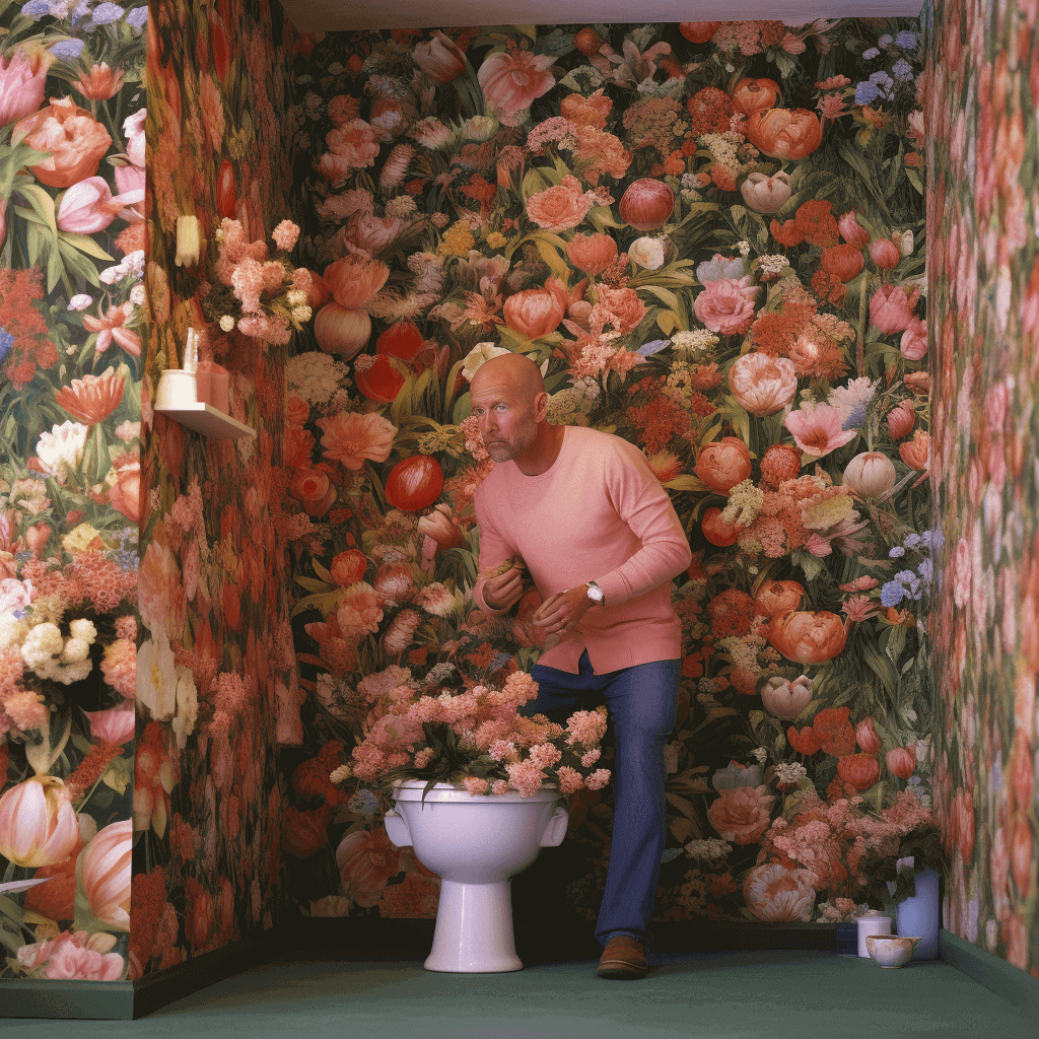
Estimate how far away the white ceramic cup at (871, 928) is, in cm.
315.2
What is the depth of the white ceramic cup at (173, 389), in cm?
250.8
